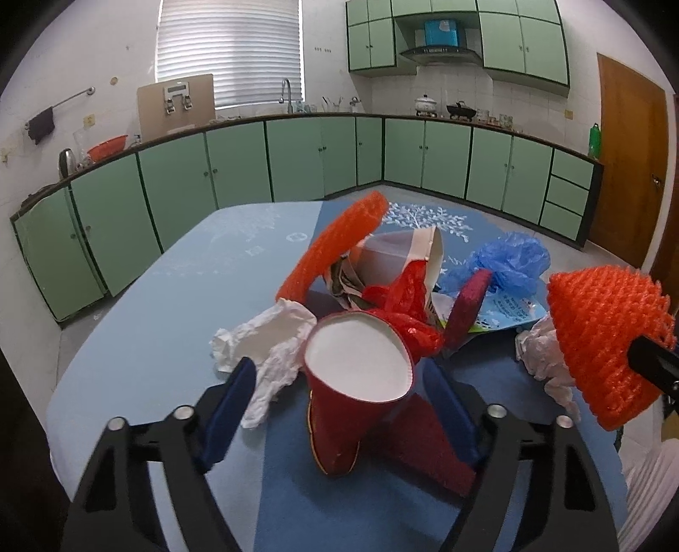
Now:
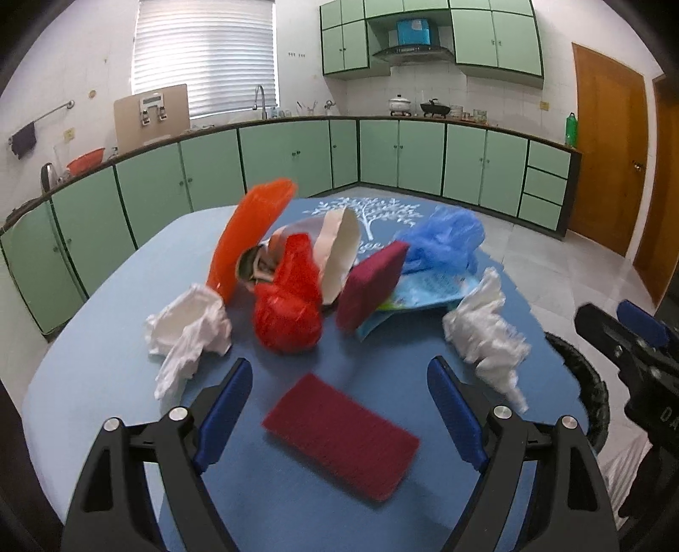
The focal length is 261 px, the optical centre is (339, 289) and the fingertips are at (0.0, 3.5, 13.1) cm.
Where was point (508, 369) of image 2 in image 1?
[569, 386]
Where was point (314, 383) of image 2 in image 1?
[421, 403]
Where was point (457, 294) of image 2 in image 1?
[527, 317]
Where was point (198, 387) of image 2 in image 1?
[288, 411]
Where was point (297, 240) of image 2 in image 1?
[414, 265]
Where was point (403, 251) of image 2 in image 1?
[490, 277]
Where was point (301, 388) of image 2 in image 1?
[411, 409]
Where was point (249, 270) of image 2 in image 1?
[337, 284]
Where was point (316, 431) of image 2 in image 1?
[428, 449]
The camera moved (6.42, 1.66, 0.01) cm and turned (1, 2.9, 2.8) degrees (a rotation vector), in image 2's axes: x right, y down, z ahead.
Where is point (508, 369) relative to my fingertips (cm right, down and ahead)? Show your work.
Same point in image 1: (569, 386)
Lens distortion: too large to triangulate
Estimated depth ≈ 13.8 cm
Right of the camera ≈ 11.0 cm
Down from the camera ≈ 5.2 cm
Offset = (right, down, depth) − fingertips = (11.0, 5.2, 13.8) − (0.0, 3.5, 13.1) = (11.0, 1.7, 0.7) cm
Would closing now pinch that exact spot? no
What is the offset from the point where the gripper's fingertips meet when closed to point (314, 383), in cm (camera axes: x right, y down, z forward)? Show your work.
Same point in image 1: (421, 403)
Lens distortion: too large to triangulate
Estimated depth ≈ 15.3 cm
Right of the camera ≈ -1.6 cm
Down from the camera ≈ 5.8 cm
Offset = (right, down, depth) − fingertips = (-1.6, 5.8, 15.3) − (0.0, 3.5, 13.1) = (-1.6, 2.3, 2.2) cm
Would closing now pinch that exact spot? no
